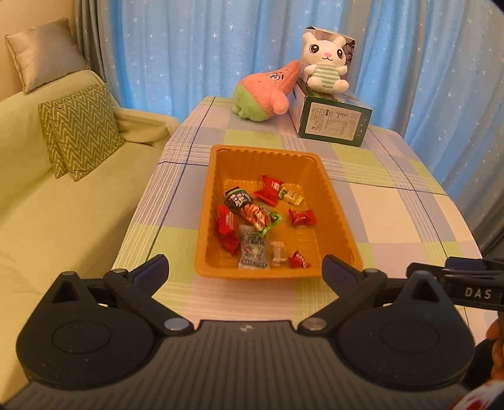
At full length, the red foil snack packet at <226, 219> measures close to 2.8 in.
Relative to the camera, the orange tray at <233, 165> sits at a depth of 18.0 in.
Of the red foil snack packet at <226, 219> and the green box at <338, 118>, the lower depth value goes to the red foil snack packet.
The estimated distance from the orange tray at <233, 165> to the red foil snack packet at <226, 219> is 6.3 in.
